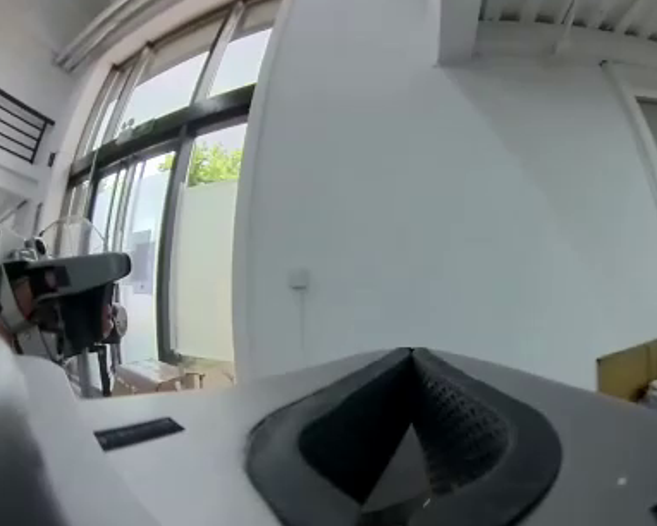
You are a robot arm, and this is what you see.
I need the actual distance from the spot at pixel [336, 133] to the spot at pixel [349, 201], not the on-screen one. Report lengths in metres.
0.41 metres.
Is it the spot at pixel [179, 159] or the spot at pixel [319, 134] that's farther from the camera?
The spot at pixel [179, 159].
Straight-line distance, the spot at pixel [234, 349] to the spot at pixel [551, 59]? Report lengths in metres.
2.51 metres.
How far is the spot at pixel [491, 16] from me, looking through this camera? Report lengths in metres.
0.90 metres.
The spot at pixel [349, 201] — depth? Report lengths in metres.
1.24 metres.
